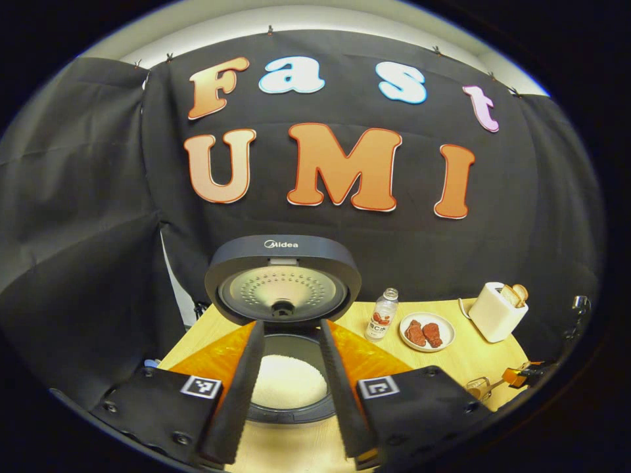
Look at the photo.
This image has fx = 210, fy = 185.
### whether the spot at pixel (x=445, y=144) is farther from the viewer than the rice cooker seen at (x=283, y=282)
Yes

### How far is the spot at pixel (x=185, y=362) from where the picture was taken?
About 3.0 in

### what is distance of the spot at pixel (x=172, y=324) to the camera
About 35.8 in

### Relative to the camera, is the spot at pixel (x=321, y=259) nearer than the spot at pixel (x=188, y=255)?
Yes

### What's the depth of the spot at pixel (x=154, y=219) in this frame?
About 30.1 in

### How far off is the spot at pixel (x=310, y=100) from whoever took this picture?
About 22.0 in

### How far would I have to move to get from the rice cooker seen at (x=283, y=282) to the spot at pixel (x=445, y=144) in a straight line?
About 27.7 in

